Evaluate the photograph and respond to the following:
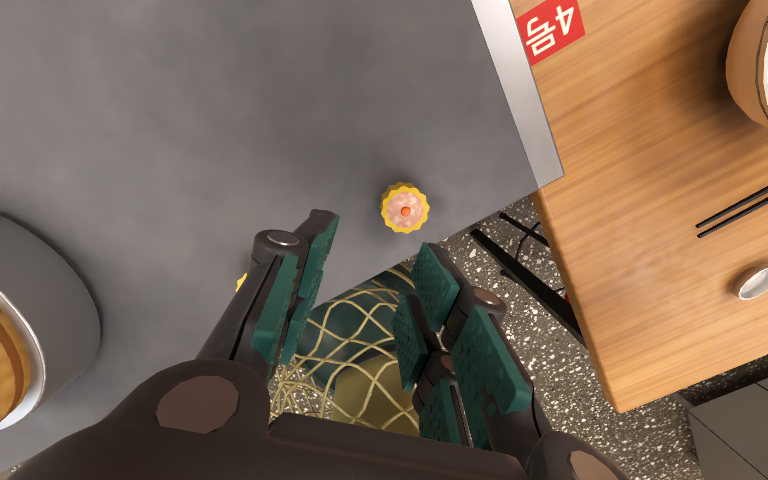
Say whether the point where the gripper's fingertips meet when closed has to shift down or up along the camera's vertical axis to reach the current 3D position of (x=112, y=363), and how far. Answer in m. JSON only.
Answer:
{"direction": "down", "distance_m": 0.096}

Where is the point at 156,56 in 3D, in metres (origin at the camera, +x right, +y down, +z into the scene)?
(-0.153, -0.123, 0.186)

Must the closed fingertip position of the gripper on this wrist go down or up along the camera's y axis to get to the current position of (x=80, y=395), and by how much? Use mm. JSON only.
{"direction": "down", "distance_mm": 133}

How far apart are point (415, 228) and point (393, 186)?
0.04m

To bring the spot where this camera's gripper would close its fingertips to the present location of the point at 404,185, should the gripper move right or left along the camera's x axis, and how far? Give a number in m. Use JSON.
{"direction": "right", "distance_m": 0.023}

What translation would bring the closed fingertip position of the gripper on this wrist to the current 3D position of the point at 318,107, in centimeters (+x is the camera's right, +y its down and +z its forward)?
(-4.0, -11.9, 7.4)

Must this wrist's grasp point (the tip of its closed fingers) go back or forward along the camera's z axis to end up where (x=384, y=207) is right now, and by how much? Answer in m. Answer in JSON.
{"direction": "forward", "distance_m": 0.073}

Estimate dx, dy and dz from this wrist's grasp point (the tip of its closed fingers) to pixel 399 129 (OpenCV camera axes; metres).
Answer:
(0.019, -0.106, 0.082)

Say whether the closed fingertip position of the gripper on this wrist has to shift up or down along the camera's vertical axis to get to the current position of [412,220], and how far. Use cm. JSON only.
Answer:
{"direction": "up", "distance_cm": 3.7}

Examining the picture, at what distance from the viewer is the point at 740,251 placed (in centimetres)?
36.0

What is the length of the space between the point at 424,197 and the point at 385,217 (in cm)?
3.1

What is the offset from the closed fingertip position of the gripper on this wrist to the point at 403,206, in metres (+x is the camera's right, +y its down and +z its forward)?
(0.022, -0.046, 0.070)

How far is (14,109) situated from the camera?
0.19 m

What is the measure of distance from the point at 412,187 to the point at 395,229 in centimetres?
3.4

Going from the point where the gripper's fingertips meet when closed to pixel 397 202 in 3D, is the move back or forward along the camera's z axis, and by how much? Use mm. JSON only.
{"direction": "forward", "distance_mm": 70}

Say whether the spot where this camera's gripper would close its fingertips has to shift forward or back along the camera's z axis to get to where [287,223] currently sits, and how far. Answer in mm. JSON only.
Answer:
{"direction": "forward", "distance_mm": 102}

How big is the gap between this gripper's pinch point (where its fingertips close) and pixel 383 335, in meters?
0.94

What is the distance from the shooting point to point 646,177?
0.32 m

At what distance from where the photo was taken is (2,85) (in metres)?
0.19

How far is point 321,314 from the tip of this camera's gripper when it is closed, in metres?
0.90
